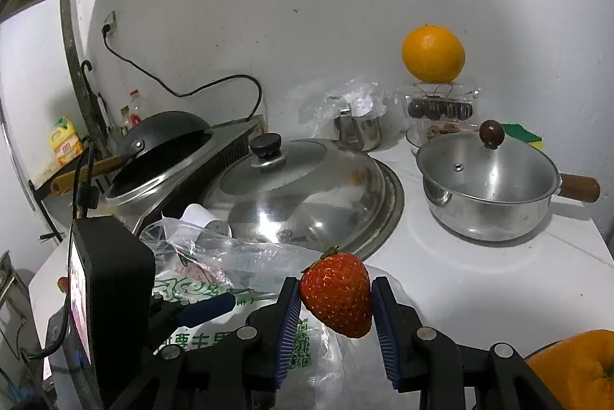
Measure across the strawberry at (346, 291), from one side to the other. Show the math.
True size ~ 3.0 cm
Edges: (316, 318), (367, 274)
Apparent size = sqrt((367 - 316)**2 + (318 - 274)**2) = 67 px
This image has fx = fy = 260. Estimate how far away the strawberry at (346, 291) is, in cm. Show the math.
Distance = focal length * true size / apparent size = 260 * 3.0 / 67 = 11.6 cm
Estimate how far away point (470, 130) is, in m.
0.33
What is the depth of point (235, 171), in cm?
33.5
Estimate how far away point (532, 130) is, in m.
0.41
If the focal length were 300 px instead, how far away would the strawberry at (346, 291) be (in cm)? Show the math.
Distance = focal length * true size / apparent size = 300 * 3.0 / 67 = 13.4 cm
